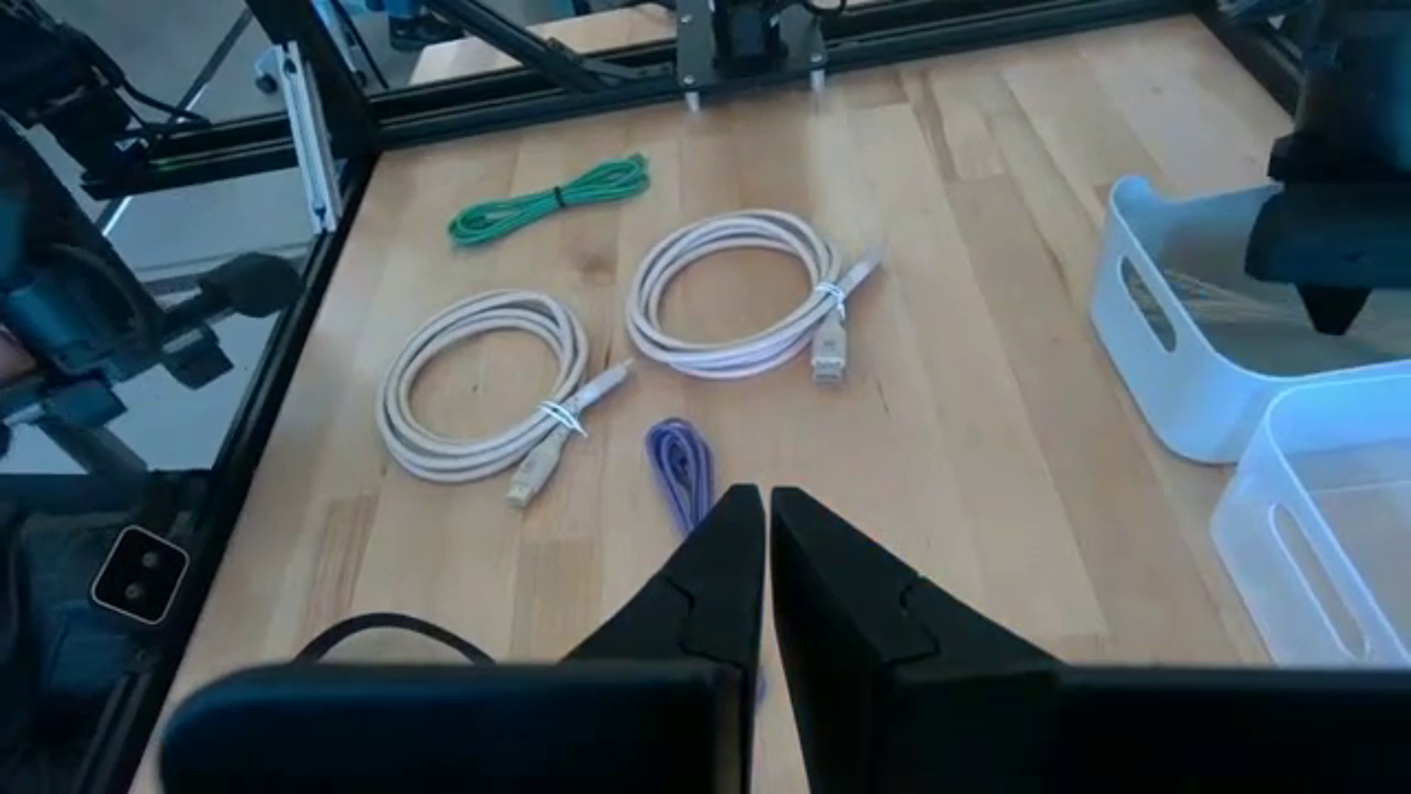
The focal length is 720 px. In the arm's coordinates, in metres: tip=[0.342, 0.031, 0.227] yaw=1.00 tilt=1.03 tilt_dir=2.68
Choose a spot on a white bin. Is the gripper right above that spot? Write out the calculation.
White bin: pixel (1310, 526)
Going straight down, the gripper lands at: (833, 789)
Error right in the image ~ 0.185 m
Error up in the image ~ 0.071 m
Image right, in the arm's axes = (cos(yaw), sin(yaw)) = (cos(1.00), sin(1.00)) = (0.540, 0.841)
Image up, in the arm's axes = (-sin(yaw), cos(yaw)) = (-0.841, 0.540)
Move = error right * image right + error up * image up = 0.185 * (0.540, 0.841) + 0.071 * (-0.841, 0.540) = (0.040, 0.194) m
Target = tip + move = (0.342, 0.031) + (0.040, 0.194) = (0.382, 0.225) m
Length of the move = sqrt(0.040**2 + 0.194**2) = 0.198 m
Lined up (within 0.02 m)? 0.198 >= 0.02, so no
